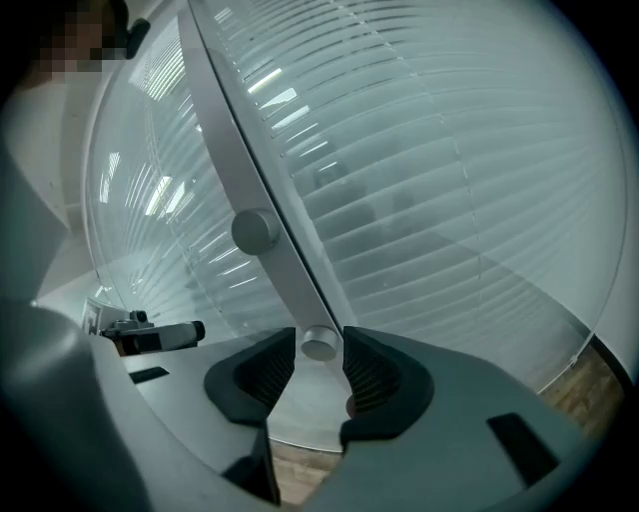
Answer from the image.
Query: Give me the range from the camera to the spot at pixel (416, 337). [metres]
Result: roughly 0.131 metres
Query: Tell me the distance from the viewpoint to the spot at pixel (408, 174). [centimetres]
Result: roughly 8.9 centimetres
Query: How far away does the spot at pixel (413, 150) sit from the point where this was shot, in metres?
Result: roughly 0.081 metres
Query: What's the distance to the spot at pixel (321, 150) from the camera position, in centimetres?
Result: roughly 9.6 centimetres
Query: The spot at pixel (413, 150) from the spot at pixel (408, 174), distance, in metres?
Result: roughly 0.017 metres
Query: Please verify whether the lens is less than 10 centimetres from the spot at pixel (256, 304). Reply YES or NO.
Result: NO
